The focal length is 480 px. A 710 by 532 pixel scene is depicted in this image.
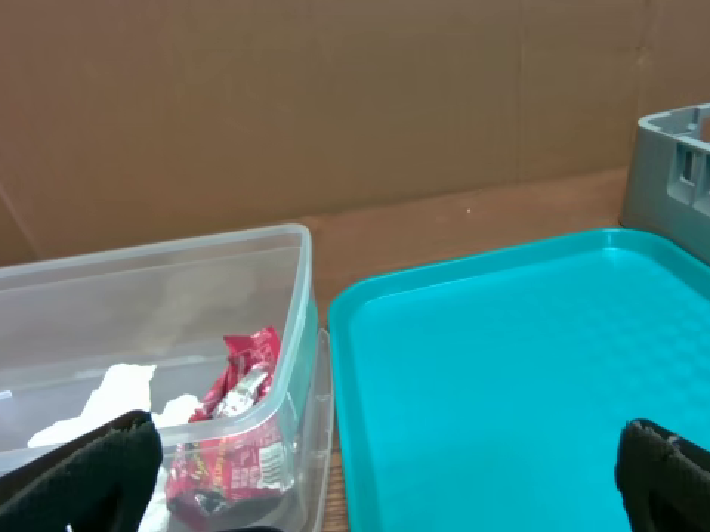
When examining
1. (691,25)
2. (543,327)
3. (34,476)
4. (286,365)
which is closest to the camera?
(34,476)

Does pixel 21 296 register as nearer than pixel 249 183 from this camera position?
Yes

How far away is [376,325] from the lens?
401mm

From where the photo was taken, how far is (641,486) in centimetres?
8.4

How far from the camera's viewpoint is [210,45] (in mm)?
530

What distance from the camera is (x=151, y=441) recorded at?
0.315 feet

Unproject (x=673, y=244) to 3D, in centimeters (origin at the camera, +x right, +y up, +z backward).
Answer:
(27.3, 1.8, -39.1)

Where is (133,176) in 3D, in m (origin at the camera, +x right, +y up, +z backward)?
(-0.269, 0.110, -0.608)

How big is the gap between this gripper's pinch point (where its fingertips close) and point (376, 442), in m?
0.216

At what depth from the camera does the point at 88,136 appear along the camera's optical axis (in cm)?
58.3

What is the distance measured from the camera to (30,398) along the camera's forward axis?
1.296ft

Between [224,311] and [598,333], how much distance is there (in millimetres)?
282

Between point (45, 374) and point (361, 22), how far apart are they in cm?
44.9

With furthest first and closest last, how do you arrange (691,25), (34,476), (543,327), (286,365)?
(691,25) → (543,327) → (286,365) → (34,476)

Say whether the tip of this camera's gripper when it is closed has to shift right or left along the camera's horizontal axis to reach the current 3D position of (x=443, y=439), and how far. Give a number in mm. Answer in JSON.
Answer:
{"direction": "right", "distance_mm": 48}

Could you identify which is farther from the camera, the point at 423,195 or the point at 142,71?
the point at 423,195

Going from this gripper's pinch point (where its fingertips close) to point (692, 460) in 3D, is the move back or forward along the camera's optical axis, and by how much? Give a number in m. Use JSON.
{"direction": "back", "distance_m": 0.024}

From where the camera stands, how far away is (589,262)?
419 mm

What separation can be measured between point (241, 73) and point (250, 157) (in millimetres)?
97

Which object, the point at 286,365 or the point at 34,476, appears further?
the point at 286,365

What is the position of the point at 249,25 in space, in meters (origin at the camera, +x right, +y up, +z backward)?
(-0.112, 0.256, -0.519)

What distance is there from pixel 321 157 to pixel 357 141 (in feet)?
0.157

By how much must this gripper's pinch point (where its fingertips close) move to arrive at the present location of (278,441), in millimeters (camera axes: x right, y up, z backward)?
(-40, -46, -126)

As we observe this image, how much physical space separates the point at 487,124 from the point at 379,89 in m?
0.137

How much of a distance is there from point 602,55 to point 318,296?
42.4cm

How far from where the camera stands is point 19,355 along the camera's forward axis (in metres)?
0.404

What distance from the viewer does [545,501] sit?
24.1 centimetres
